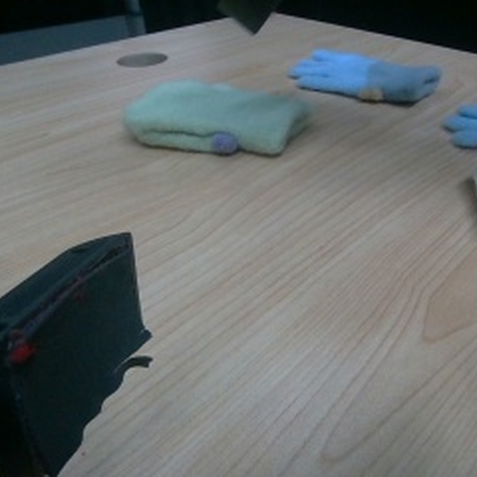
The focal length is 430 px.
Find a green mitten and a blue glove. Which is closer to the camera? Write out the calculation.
Green mitten: at (197, 116), depth ≈ 27.1 cm
Blue glove: at (358, 76), depth ≈ 36.1 cm
Comparison: 27.1 < 36.1
Answer: green mitten
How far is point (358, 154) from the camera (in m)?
0.277
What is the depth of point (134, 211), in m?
0.224
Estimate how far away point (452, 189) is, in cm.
24.3
